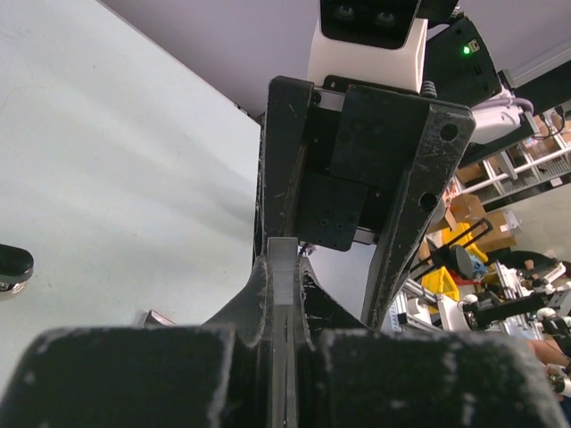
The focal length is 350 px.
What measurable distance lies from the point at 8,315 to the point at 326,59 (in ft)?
1.231

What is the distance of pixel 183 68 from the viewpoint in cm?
68.5

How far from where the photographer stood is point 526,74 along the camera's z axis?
705 mm

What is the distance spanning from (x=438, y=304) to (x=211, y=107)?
110.2 cm

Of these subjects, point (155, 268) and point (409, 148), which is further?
point (155, 268)

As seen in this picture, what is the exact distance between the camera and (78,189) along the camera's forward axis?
1.420 feet

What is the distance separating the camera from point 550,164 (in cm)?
348.9

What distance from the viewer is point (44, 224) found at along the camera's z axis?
1.276 ft

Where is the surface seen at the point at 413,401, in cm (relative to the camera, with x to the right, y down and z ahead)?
(1.3, 1.9, 3.6)

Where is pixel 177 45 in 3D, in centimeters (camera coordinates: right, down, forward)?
(-22.8, -35.4, 71.2)

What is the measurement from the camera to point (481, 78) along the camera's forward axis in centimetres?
22.8

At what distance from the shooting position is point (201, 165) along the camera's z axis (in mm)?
613

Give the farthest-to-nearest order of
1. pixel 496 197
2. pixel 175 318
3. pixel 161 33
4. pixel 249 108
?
pixel 496 197, pixel 249 108, pixel 161 33, pixel 175 318

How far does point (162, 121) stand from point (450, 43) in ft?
1.584

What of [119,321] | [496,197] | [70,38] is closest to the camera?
[119,321]

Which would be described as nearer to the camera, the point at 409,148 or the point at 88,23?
the point at 409,148

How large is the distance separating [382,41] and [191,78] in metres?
0.615

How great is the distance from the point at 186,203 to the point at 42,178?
0.196m

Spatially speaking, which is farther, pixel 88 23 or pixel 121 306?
pixel 88 23

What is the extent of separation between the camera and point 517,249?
12.276 feet

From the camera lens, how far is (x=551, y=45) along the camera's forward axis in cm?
69.7

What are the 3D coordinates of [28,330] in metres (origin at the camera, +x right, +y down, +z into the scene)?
(-0.257, 0.112, 0.341)

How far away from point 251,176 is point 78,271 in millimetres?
382
